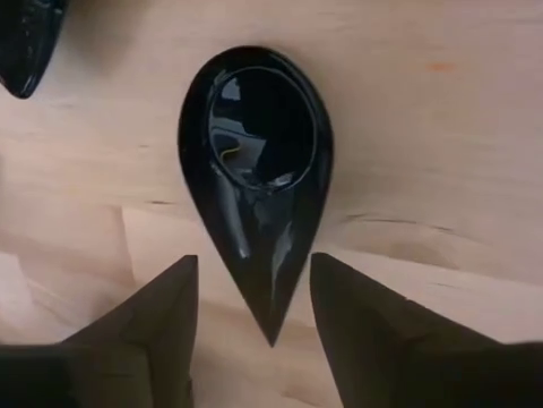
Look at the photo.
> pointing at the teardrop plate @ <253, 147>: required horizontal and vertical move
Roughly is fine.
0 centimeters left, then 3 centimeters up
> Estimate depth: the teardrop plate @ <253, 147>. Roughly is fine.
Roughly 12 centimeters
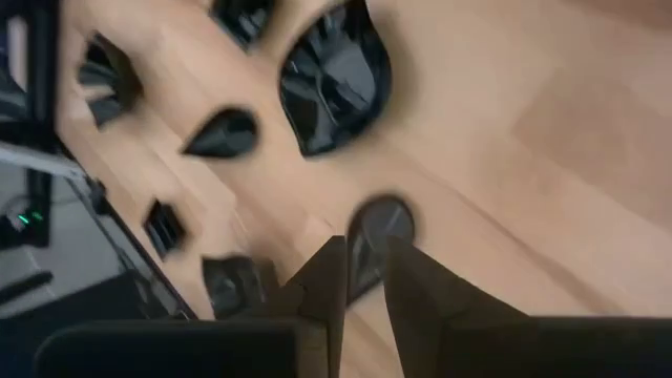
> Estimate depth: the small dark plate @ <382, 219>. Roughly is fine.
Roughly 24 centimeters
